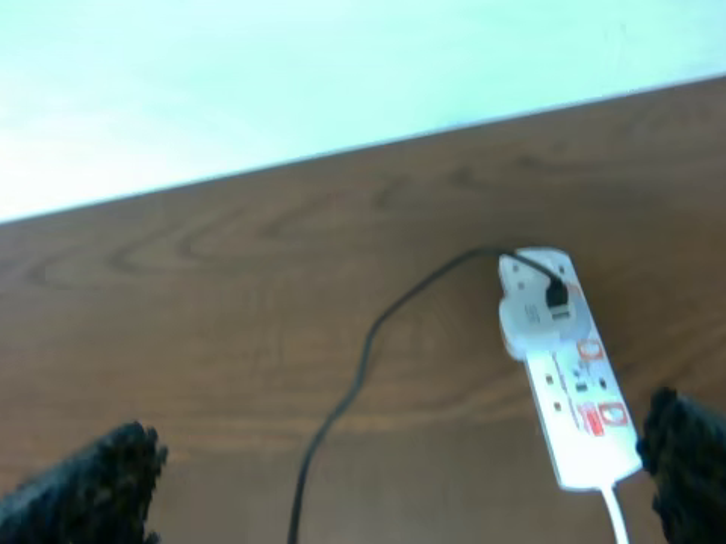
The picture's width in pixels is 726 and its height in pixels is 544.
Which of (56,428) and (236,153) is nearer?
(56,428)

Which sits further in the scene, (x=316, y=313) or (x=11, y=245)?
(x=11, y=245)

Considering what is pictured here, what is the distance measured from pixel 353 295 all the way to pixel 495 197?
0.189 meters

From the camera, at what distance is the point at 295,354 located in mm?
485

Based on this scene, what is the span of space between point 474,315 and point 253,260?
0.831 feet

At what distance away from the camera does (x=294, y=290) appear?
1.719ft

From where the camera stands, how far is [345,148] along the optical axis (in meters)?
0.616

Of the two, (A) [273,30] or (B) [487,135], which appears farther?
(B) [487,135]

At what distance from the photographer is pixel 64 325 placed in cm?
56.9

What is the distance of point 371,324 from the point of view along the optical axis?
0.484 m

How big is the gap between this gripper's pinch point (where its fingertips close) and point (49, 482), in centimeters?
5.4

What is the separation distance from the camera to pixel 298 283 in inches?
20.80

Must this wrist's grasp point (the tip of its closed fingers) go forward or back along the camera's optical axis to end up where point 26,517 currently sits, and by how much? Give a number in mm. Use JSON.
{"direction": "back", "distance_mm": 30}

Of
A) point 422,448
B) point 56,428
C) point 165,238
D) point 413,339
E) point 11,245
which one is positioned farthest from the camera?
point 11,245

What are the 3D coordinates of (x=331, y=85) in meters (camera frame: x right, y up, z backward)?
(-0.033, 0.205, -0.537)

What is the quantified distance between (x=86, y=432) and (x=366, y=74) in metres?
0.465

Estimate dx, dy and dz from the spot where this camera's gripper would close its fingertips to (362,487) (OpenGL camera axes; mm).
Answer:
(-3, -144, -312)

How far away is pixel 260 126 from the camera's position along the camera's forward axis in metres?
0.579

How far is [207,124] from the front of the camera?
57.3 cm

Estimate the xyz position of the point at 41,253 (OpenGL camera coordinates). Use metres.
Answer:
(-0.412, 0.025, -0.641)

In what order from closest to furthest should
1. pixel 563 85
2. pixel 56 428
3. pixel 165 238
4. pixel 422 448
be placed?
pixel 422 448 < pixel 56 428 < pixel 563 85 < pixel 165 238

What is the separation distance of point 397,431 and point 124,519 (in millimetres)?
357

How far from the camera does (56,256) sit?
24.86 inches

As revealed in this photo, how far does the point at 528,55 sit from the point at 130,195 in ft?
1.721

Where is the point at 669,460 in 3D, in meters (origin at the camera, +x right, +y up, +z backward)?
(0.054, -0.033, -0.084)

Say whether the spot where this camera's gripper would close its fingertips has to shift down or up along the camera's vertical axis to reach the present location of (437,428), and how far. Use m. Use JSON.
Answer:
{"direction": "down", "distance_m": 0.099}

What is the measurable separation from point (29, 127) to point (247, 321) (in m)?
0.338
